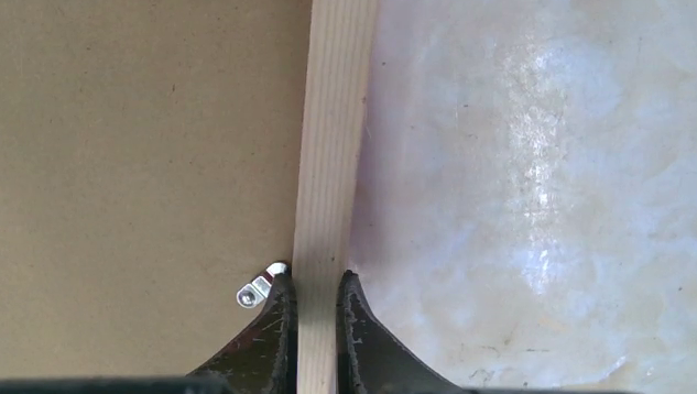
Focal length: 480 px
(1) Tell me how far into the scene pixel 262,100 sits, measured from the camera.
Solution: 13.9 centimetres
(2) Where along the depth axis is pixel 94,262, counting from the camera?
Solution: 16.2 centimetres
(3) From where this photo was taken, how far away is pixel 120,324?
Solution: 17.1 centimetres
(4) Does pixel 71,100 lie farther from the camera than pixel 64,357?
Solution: No
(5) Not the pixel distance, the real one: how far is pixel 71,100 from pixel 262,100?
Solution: 5.9 centimetres
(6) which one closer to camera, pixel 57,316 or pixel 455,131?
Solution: Pixel 455,131
